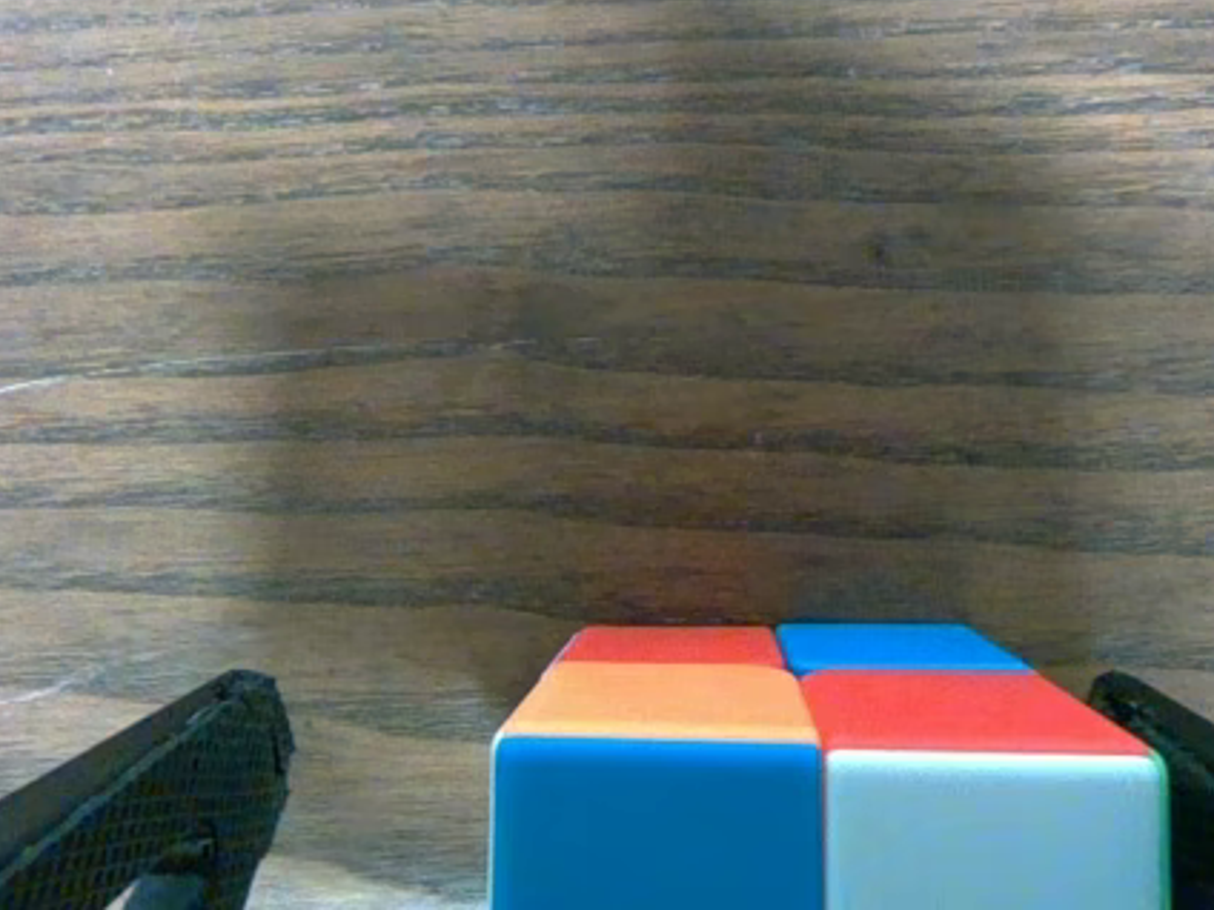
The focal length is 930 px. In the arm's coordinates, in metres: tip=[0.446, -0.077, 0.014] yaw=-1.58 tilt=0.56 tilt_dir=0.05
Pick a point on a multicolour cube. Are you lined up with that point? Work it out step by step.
Multicolour cube: at (817, 765)
Going straight down, the gripper lands at: (652, 726)
Gap right in the image ≈ 0.014 m
Gap up in the image ≈ 0.004 m
Image right, in the arm's axes = (cos(yaw), sin(yaw)) = (cos(-1.58), sin(-1.58)) = (-0.009, -1.000)
Image up, in the arm's axes = (-sin(yaw), cos(yaw)) = (1.000, -0.009)
Move = gap right * image right + gap up * image up = 0.014 * (-0.009, -1.000) + 0.004 * (1.000, -0.009) = (0.004, -0.014) m
Goal = tip + move = (0.446, -0.077) + (0.004, -0.014) = (0.450, -0.091) m
Distance to move = sqrt(0.004^2 + (-0.014)^2) = 0.015 m
Lined up (within 0.02 m)? 0.015 < 0.02, so yes
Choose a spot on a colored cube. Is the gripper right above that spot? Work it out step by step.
Colored cube: at (994, 794)
Going straight down, the gripper lands at: (652, 726)
Gap right in the image ≈ 0.026 m
Gap up in the image ≈ 0.003 m
Image right, in the arm's axes = (cos(yaw), sin(yaw)) = (cos(-1.58), sin(-1.58)) = (-0.009, -1.000)
Image up, in the arm's axes = (-sin(yaw), cos(yaw)) = (1.000, -0.009)
Move = gap right * image right + gap up * image up = 0.026 * (-0.009, -1.000) + 0.003 * (1.000, -0.009) = (0.003, -0.026) m
Goal = tip + move = (0.446, -0.077) + (0.003, -0.026) = (0.449, -0.103) m
Distance to move = sqrt(0.003^2 + (-0.026)^2) = 0.026 m
Lined up (within 0.02 m)? 0.026 >= 0.02, so no
